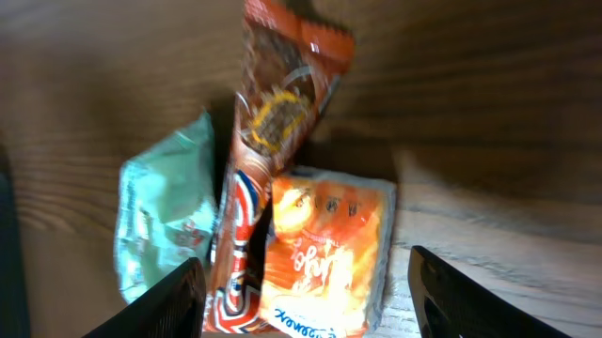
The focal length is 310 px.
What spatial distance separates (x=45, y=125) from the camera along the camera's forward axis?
0.963 ft

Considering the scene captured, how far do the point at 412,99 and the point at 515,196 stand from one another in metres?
0.054

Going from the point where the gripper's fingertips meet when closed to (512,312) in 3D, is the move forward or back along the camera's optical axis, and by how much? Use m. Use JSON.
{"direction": "back", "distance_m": 0.037}

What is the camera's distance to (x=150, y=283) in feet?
0.506

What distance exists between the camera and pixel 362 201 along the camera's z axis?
0.383 ft

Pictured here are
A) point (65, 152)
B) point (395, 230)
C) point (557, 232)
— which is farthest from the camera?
point (65, 152)

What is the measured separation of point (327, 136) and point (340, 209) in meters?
0.044

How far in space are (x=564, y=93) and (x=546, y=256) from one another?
0.059 metres

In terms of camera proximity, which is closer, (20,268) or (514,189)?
(514,189)

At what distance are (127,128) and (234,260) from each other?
0.155 meters

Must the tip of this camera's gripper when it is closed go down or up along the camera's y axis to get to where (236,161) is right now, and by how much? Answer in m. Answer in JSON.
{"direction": "up", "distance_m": 0.038}

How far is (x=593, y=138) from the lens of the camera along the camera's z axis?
4.02 inches

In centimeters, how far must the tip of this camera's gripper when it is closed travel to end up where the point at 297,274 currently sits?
3.1

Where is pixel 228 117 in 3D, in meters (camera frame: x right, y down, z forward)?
(-0.041, -0.029, 0.179)

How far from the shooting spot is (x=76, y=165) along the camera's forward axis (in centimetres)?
27.2

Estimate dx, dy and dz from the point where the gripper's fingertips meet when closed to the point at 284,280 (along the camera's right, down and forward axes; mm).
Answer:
(-6, 13, 34)

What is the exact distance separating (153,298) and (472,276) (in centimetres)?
11.9

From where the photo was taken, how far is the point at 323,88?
0.134 metres

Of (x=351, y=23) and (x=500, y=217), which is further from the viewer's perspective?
(x=351, y=23)

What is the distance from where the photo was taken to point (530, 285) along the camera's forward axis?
115mm

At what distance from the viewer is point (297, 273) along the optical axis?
12.5cm

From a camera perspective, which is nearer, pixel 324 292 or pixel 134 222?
pixel 324 292

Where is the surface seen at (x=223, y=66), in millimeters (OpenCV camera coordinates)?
(-43, -59, 177)

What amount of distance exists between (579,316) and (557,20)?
0.344 feet

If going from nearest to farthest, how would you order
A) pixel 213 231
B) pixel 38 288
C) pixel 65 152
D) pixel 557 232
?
pixel 557 232
pixel 213 231
pixel 65 152
pixel 38 288

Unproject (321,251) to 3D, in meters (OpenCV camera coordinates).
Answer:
(0.009, 0.033, 0.120)

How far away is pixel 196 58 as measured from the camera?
187 mm
